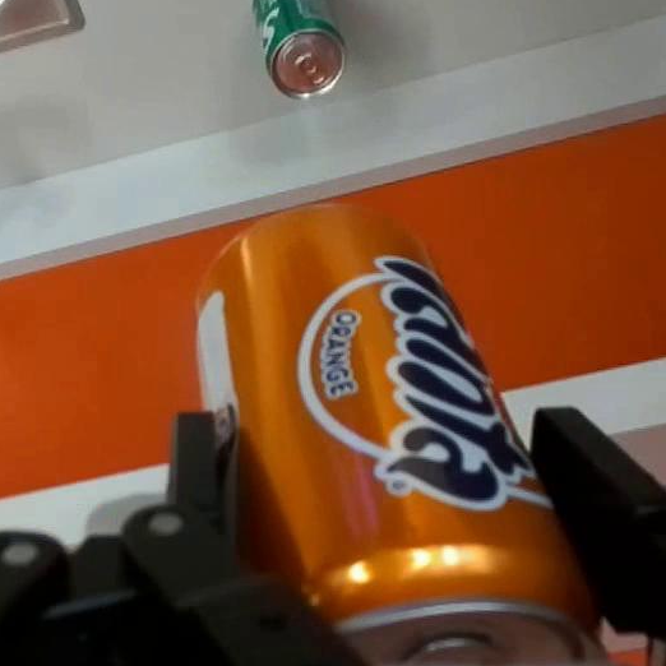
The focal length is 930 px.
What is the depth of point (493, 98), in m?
0.743
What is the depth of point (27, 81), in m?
0.755
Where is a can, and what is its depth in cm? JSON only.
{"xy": [399, 522], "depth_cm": 13.2}
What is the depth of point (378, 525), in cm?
13.2
